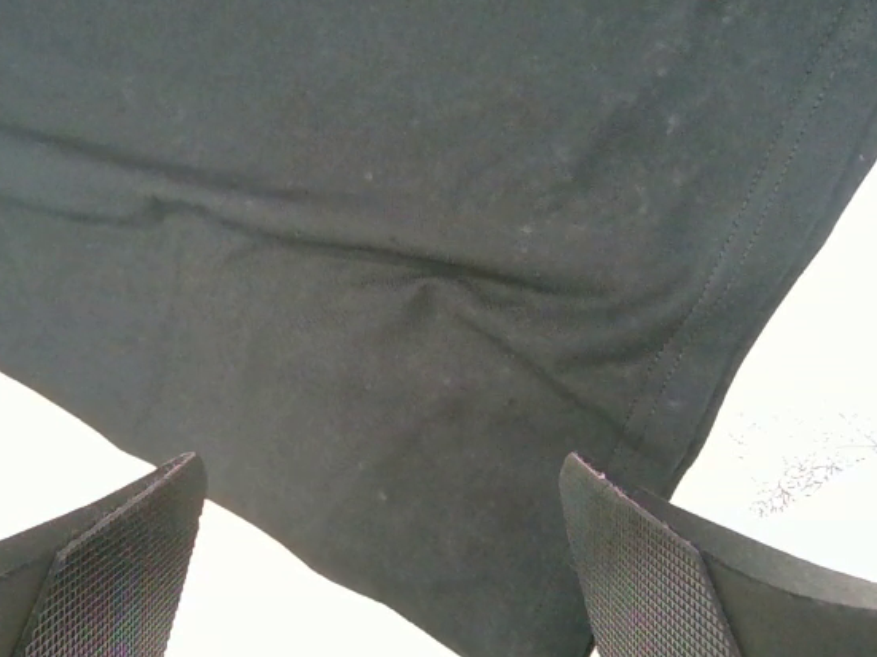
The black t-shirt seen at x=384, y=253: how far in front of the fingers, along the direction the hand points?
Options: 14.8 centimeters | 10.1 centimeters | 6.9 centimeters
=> 10.1 centimeters
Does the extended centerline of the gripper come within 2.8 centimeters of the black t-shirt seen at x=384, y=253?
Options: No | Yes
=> Yes
